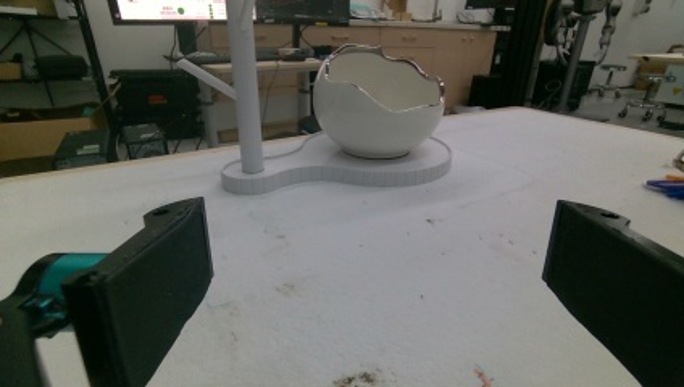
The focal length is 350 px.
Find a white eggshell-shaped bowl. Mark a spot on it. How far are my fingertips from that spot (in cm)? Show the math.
Where the fingertips would meet: at (371, 216), depth: about 11.4 cm
White eggshell-shaped bowl: at (371, 115), depth: about 31.7 cm
Forward = object depth - fingertip depth = 31.7 - 11.4 = 20.3 cm
Right of the fingertips: about 1.7 cm
Down from the fingertips: about -7.8 cm
Distance = sqrt(forward^2 + right^2 + down^2) = sqrt(20.3^2 + 1.7^2 + (-7.8)^2) = 21.8 cm
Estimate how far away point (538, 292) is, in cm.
20.2
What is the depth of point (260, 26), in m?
2.028
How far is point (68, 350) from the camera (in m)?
0.161
